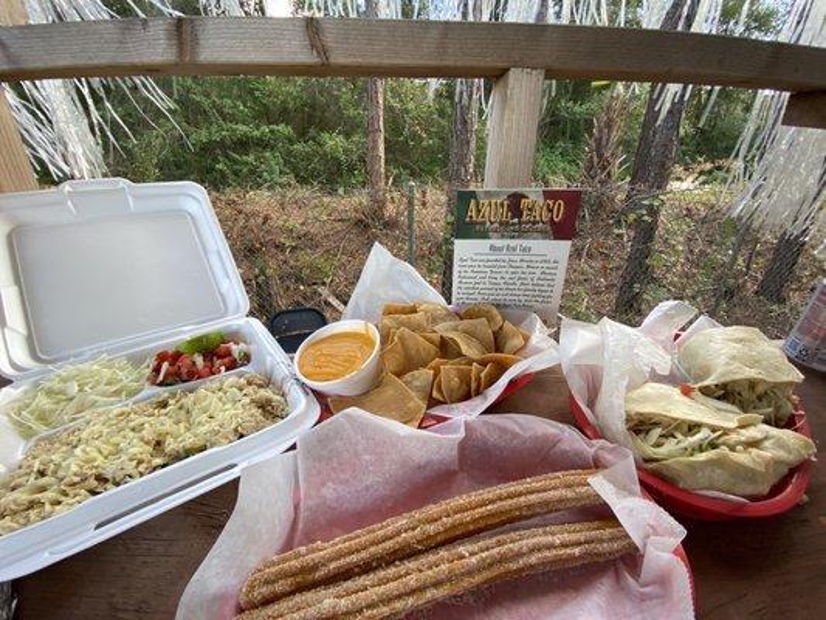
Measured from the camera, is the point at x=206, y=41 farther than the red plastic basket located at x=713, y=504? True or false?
True
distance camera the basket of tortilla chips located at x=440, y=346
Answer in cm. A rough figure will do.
Approximately 49 cm
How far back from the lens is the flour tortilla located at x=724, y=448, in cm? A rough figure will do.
Approximately 36 cm
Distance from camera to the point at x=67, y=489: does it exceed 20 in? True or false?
False
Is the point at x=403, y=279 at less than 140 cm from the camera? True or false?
True
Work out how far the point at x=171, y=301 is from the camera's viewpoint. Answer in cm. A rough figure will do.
Approximately 56 cm
